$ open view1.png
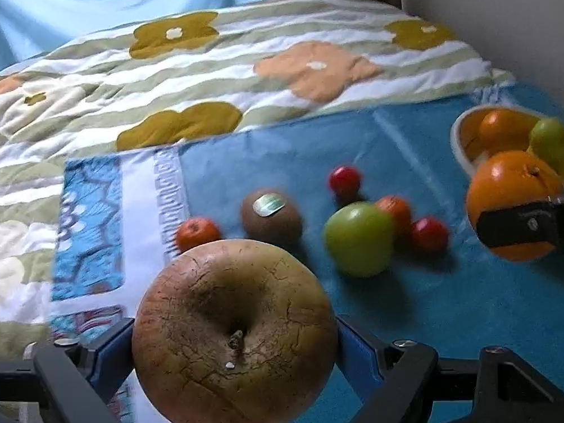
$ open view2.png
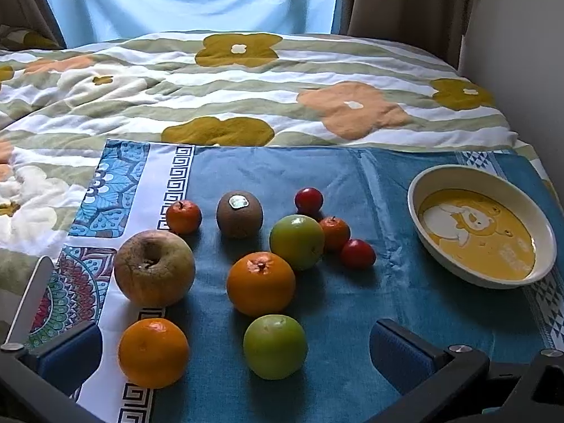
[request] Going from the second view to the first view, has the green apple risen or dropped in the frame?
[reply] risen
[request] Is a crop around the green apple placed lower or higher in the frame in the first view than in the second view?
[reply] higher
